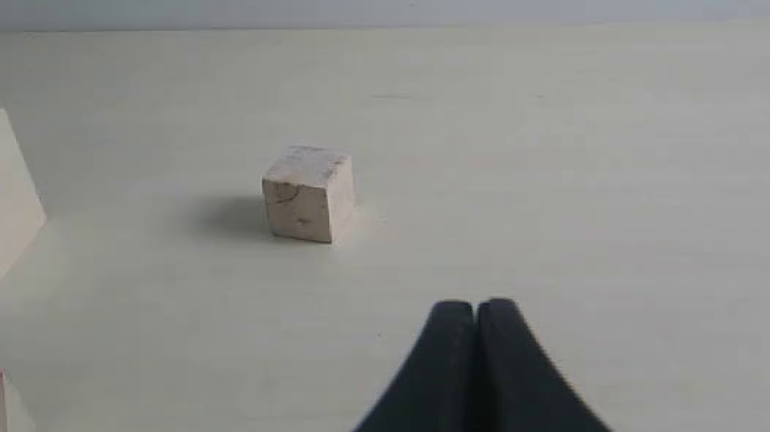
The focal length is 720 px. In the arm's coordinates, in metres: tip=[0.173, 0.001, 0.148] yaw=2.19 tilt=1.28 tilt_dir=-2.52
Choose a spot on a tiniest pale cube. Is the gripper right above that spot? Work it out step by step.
Tiniest pale cube: pixel (309, 195)
Spot straight below the gripper: below the image
Gap right in the image ≈ -0.084 m
Gap up in the image ≈ 0.233 m
Image right, in the arm's axes = (cos(yaw), sin(yaw)) = (cos(2.19), sin(2.19)) = (-0.580, 0.814)
Image up, in the arm's axes = (-sin(yaw), cos(yaw)) = (-0.814, -0.580)
Move = gap right × image right + gap up × image up = -0.084 × (-0.580, 0.814) + 0.233 × (-0.814, -0.580) = (-0.141, -0.204) m
New position = tip + move = (0.173, 0.001) + (-0.141, -0.204) = (0.032, -0.203) m
Length of the move = √((-0.141)² + (-0.204)²) = 0.248 m
Lined up (within 0.02 m)? 0.248 ≥ 0.02, so no
